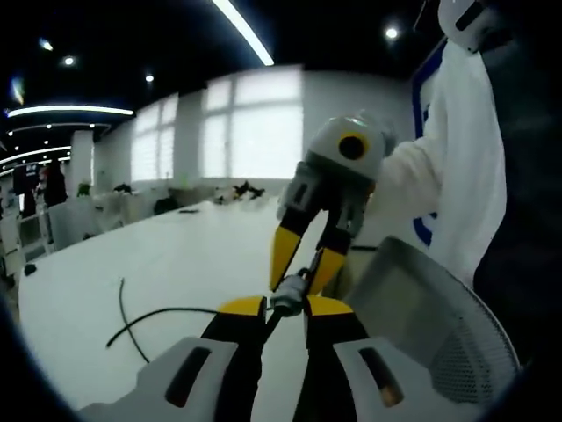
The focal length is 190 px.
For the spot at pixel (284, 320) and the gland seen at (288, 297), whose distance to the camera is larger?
The spot at pixel (284, 320).
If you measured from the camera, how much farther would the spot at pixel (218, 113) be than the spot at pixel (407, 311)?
Approx. 228.9 centimeters.
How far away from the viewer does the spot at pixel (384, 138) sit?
Approx. 14.9 centimeters.
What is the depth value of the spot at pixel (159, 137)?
Approx. 275.6 centimeters.
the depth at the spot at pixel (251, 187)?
Approx. 191.8 centimeters.
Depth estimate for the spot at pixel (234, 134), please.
Approx. 248.8 centimeters.
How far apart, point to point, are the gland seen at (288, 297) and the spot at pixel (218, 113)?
Approx. 300.7 centimeters.
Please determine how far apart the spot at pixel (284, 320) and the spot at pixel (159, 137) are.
Approx. 376.3 centimeters.
